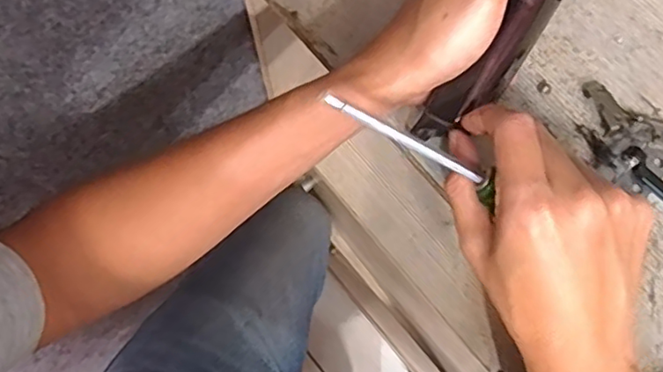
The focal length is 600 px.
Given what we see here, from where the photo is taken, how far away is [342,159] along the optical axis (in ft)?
2.208

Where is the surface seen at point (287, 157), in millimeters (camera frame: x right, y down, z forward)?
(-27, -18, 377)

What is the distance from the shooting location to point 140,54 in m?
0.457

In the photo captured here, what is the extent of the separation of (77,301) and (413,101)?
0.251 meters

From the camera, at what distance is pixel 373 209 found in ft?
2.166

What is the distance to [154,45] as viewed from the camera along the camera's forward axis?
45.9 cm

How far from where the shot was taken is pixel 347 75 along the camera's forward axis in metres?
0.352

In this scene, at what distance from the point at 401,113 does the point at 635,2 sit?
0.618ft

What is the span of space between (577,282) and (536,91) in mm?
155

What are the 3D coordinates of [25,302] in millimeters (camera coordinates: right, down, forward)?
(-182, 69, 366)

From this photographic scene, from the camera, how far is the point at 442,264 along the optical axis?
0.639 metres

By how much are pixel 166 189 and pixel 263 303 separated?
0.363 metres

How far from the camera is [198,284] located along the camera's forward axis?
68.7cm

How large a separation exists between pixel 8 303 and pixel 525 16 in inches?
13.47

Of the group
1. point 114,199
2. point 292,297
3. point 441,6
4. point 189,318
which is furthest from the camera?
point 292,297

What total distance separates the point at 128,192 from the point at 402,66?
18.4 cm

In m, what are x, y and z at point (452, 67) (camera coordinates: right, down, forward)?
(0.069, -0.068, 0.340)

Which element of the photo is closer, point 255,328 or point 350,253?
point 255,328

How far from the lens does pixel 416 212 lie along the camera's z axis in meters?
0.655

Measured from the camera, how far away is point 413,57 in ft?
1.110

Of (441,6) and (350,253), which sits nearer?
(441,6)

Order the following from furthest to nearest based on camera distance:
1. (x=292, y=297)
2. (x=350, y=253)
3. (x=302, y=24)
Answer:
(x=350, y=253) > (x=292, y=297) > (x=302, y=24)
